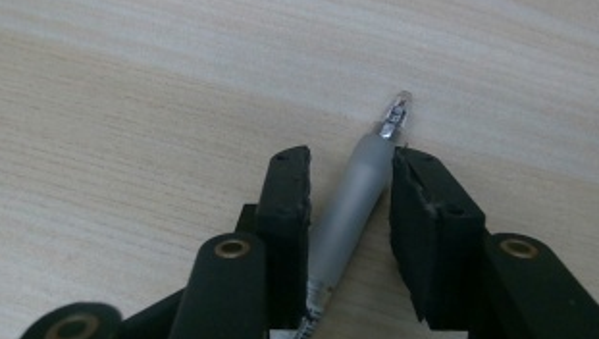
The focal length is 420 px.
Query: How far away does the grey pen @ 359,189 sit from the point where this was shot? No need to be exact.
Result: 96 mm
Query: In terms of distance from the camera, does the spot at 457,289 exceed the spot at 249,85? Yes or no?
Result: No
Query: The spot at 451,239 vs the spot at 509,64, which is nearer the lens?
Result: The spot at 451,239
Query: What depth does the camera see the spot at 463,76 at? No need to be exact.
Result: 121 mm
Query: Where along the depth axis is the spot at 214,2, counting from the camera? No need to be exact.
Result: 130 mm
Query: From where this photo was taken, how far away is the spot at 33,295? No need to be exact.
Result: 116 mm
